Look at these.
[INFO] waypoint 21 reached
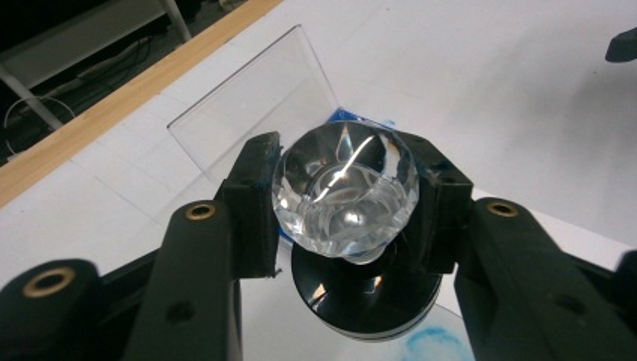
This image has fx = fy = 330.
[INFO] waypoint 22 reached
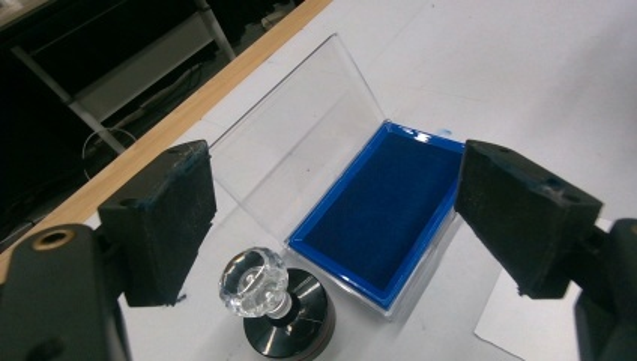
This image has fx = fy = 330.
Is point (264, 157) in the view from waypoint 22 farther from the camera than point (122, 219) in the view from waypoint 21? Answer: no
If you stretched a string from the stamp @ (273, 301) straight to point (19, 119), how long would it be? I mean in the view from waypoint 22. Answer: 161.0 cm
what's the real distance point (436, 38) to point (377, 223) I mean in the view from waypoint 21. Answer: 37.4 cm
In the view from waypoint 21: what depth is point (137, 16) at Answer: 153.2 cm
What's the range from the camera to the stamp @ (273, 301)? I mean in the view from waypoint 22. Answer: 15.8 cm
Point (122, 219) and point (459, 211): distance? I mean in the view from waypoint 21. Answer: 28.8 cm
